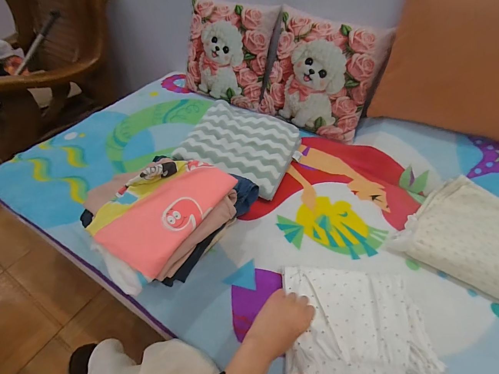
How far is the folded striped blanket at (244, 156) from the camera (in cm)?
85.5
